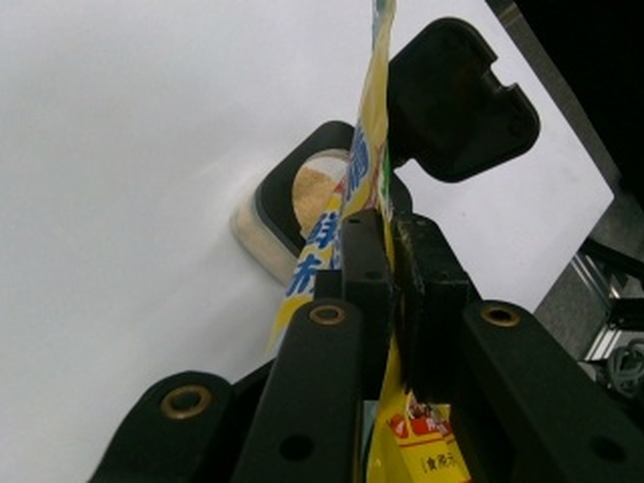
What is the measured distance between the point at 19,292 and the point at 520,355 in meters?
0.27

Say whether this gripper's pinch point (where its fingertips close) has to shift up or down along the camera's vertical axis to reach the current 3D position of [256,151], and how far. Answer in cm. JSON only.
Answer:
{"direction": "up", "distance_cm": 6.4}

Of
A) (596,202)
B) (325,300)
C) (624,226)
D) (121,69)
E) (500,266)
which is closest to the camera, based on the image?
(325,300)

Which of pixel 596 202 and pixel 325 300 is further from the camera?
pixel 596 202

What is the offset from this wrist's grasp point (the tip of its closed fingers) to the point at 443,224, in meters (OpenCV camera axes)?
(0.087, -0.016, 0.249)

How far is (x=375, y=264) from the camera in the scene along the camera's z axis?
8.7 cm

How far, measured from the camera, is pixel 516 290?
0.38 metres

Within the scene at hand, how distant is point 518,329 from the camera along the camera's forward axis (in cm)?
6.9

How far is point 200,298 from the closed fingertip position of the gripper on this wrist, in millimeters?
195

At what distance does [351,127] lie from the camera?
24.4 cm

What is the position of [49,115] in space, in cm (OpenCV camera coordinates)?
(-15.9, -7.3, 26.1)

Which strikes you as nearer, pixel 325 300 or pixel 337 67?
pixel 325 300

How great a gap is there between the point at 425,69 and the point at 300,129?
0.437 feet

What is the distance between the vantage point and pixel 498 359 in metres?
0.06

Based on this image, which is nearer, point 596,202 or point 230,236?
point 230,236

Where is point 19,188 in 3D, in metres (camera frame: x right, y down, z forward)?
(-0.169, -0.030, 0.251)

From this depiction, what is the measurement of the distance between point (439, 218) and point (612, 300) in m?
1.43

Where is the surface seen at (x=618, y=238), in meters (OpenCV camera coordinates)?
(0.999, -0.010, 1.413)

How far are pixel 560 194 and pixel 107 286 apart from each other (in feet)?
1.31

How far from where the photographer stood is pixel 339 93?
33.8 centimetres

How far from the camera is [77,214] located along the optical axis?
0.26 m

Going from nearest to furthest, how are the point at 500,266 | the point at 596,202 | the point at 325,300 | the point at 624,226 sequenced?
the point at 325,300, the point at 500,266, the point at 596,202, the point at 624,226

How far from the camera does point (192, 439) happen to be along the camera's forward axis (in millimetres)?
53

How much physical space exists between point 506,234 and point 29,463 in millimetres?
374

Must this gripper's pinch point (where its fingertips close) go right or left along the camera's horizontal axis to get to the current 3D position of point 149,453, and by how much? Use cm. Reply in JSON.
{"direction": "left", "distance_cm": 3.5}

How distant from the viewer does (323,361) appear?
64 mm

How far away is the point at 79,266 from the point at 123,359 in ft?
0.19
